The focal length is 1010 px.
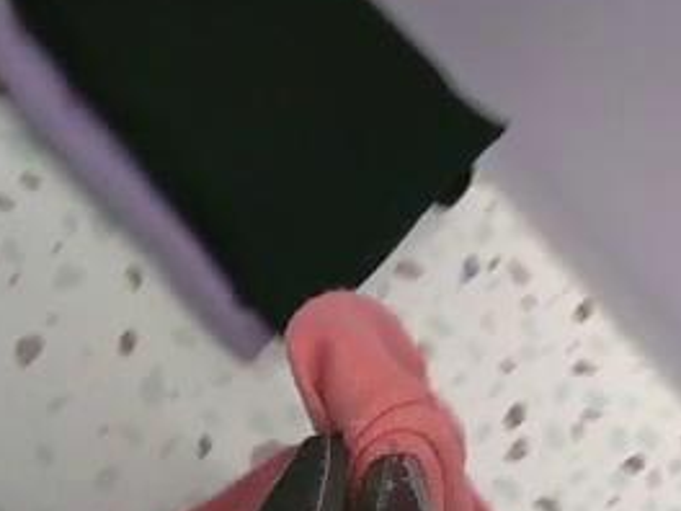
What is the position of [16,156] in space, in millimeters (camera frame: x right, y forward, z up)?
(-166, 534, 51)

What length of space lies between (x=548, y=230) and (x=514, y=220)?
33 mm

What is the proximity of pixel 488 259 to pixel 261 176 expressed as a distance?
209 mm

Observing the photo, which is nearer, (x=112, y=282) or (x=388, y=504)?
(x=388, y=504)

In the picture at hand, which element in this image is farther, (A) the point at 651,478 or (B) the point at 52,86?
(A) the point at 651,478

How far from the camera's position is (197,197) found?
1.716ft

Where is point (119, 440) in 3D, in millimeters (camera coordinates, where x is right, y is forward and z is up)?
(-107, 494, -90)

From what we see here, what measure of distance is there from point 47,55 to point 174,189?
0.095 m

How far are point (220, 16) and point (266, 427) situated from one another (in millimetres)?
229

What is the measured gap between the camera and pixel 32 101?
1.759 feet

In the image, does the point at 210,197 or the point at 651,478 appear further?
the point at 651,478

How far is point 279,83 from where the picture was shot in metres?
0.572

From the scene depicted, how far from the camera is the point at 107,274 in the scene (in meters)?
0.530

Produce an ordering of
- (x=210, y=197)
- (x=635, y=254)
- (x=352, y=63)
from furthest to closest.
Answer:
1. (x=635, y=254)
2. (x=352, y=63)
3. (x=210, y=197)

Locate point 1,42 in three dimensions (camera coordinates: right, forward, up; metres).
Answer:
(-0.174, 0.536, 0.109)

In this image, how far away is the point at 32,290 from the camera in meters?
0.505

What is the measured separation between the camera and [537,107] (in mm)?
708

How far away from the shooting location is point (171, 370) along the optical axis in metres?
0.525

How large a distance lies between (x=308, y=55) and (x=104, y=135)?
131mm

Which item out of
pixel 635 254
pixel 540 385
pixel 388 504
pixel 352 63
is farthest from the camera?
pixel 635 254

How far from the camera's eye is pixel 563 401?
0.665m

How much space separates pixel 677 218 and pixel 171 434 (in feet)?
1.277

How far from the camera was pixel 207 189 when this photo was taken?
0.524 m
